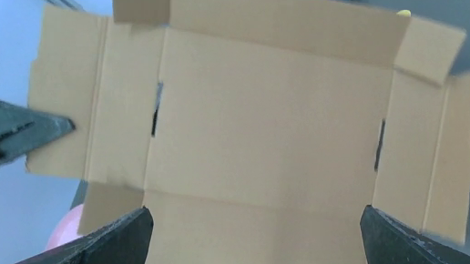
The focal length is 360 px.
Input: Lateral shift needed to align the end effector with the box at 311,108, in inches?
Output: 2.1 inches right
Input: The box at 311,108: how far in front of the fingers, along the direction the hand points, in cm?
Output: 21.4 centimetres
